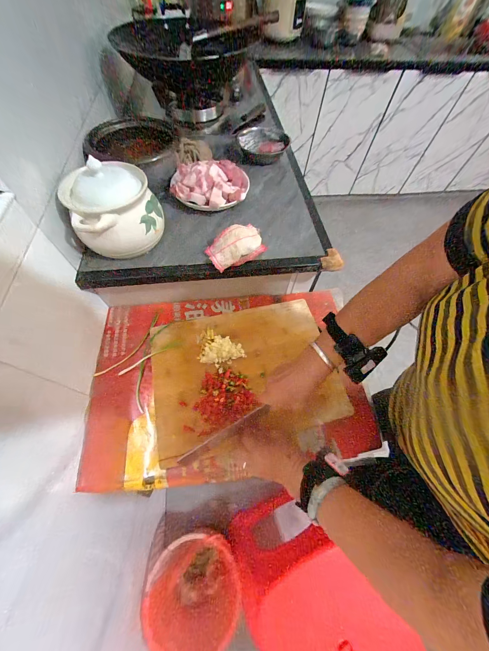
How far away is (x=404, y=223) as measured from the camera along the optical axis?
75.57 inches

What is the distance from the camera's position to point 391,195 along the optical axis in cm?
198.0

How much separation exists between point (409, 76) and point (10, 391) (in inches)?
92.53

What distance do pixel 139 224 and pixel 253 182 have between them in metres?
0.372

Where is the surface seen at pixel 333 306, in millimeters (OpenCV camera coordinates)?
(245, -51, 639)

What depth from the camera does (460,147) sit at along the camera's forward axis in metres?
1.816

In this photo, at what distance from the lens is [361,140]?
1661 mm

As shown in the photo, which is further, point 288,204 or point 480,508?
point 288,204

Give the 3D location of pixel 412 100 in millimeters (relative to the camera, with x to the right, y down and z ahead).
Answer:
(1074, -1434, 1480)

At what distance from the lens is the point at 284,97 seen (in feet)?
4.465

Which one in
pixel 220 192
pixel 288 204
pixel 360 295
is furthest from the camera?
pixel 288 204

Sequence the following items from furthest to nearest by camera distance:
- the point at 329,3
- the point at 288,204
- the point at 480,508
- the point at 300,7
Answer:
the point at 329,3 > the point at 300,7 > the point at 288,204 > the point at 480,508

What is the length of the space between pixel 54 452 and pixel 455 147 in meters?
2.910

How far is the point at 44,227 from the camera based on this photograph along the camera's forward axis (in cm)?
40.6

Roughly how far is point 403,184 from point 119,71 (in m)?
2.105

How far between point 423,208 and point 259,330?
2.220 meters

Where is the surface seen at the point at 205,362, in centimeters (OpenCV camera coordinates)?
(-8.7, 8.2, 51.7)

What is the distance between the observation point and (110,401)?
1.621 ft

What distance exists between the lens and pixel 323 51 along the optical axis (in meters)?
1.393

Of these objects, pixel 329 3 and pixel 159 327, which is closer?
pixel 159 327

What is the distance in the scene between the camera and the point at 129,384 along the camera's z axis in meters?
0.512

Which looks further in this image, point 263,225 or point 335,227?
point 335,227

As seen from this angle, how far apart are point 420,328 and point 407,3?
2.516 metres
